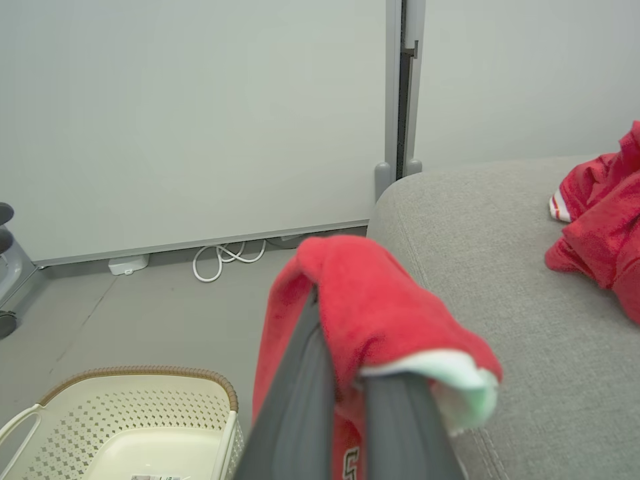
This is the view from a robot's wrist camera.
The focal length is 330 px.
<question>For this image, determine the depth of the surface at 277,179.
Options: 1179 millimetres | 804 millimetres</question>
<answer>804 millimetres</answer>
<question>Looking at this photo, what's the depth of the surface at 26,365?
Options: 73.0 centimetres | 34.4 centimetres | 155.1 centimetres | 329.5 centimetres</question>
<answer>73.0 centimetres</answer>
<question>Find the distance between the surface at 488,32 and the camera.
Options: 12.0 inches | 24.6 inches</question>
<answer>24.6 inches</answer>
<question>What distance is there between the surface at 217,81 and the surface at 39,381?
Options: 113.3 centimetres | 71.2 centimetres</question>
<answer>71.2 centimetres</answer>
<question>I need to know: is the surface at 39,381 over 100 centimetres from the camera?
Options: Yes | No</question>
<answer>No</answer>
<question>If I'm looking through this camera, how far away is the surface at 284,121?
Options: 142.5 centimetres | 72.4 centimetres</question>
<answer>72.4 centimetres</answer>
